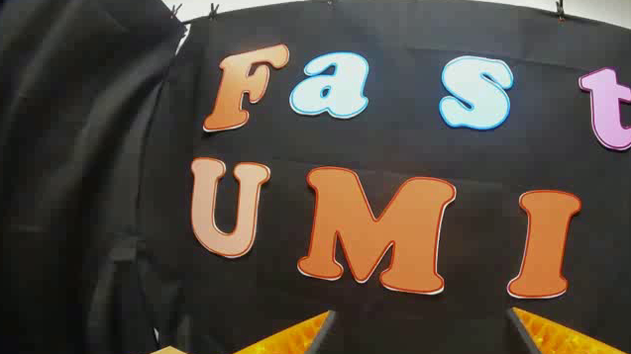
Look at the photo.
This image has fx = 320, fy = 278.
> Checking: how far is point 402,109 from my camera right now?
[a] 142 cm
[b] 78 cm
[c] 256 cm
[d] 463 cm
b
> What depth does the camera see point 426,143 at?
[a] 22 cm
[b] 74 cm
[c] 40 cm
b
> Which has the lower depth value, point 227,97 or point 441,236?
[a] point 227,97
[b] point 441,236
b
